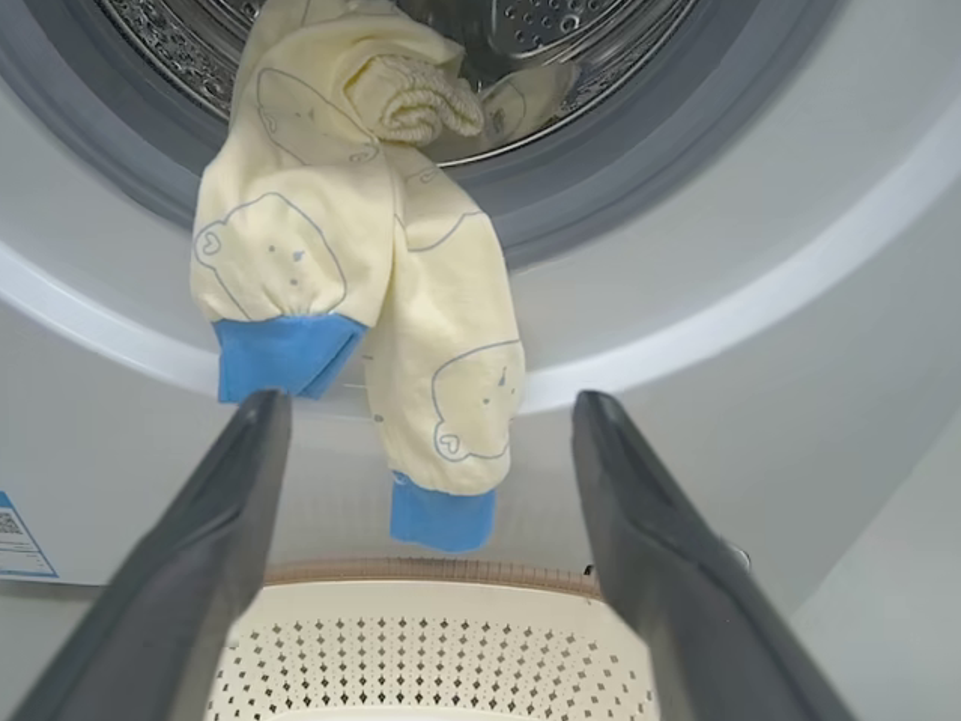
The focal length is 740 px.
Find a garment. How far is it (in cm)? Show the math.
Pixel: (348, 252)
Edges: (195, 233), (509, 290)
Span in the image = √((509 − 195)² + (290 − 233)²) = 319 px
Real span ≈ 13.8 cm
Depth = focal length × real span / span in the image = 740 × 13.8 / 319 = 32.0 cm
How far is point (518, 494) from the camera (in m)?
0.420
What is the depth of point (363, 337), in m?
0.327
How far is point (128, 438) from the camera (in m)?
0.406
